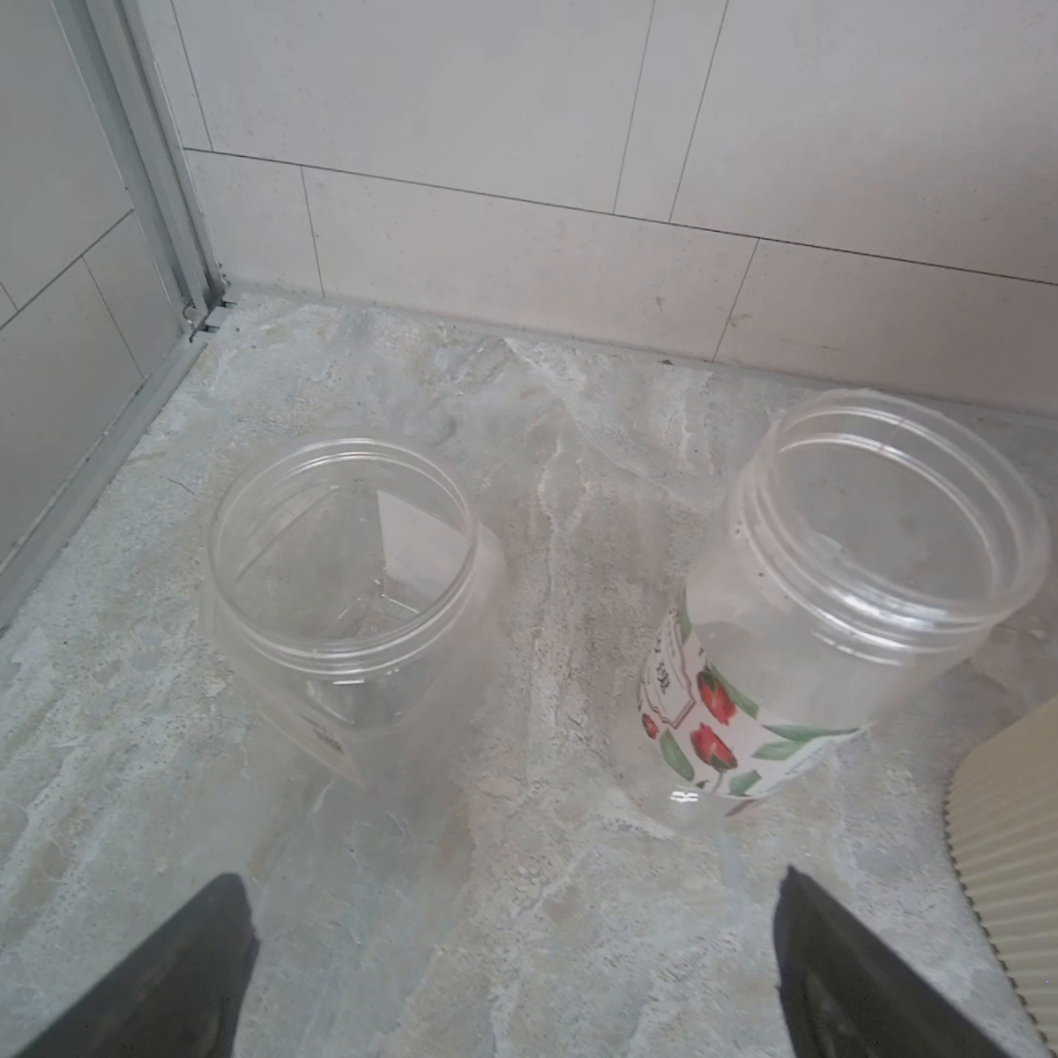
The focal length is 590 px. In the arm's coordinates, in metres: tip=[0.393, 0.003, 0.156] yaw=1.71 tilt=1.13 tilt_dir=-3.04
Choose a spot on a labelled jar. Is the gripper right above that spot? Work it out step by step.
Labelled jar: at (760, 674)
Going straight down, the gripper lands at: (483, 975)
Offset right in the image: about 0.064 m
Offset up in the image: about 0.051 m
Image right, in the arm's axes = (cos(yaw), sin(yaw)) = (cos(1.71), sin(1.71)) = (-0.139, 0.990)
Image up, in the arm's axes = (-sin(yaw), cos(yaw)) = (-0.990, -0.139)
Move = offset right * image right + offset up * image up = 0.064 * (-0.139, 0.990) + 0.051 * (-0.990, -0.139) = (-0.059, 0.056) m
Target = tip + move = (0.393, 0.003) + (-0.059, 0.056) = (0.334, 0.059) m
Distance to move = sqrt((-0.059)^2 + 0.056^2) = 0.081 m
Lined up (within 0.02 m)? 0.081 >= 0.02, so no
